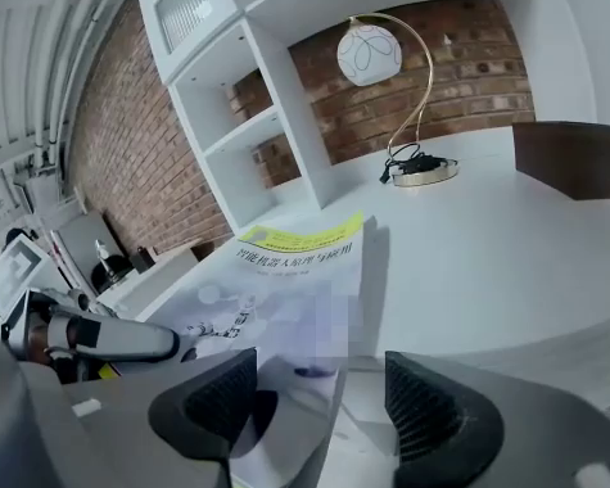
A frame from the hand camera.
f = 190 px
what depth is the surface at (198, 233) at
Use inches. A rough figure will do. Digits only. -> 45
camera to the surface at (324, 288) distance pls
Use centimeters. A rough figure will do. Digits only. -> 16
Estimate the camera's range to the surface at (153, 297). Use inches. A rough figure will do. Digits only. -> 32
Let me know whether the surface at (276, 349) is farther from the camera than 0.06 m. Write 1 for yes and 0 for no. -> 1
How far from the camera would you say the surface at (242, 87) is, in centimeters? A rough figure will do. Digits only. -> 64
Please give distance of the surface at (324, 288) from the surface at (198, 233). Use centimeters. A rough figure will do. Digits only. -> 121
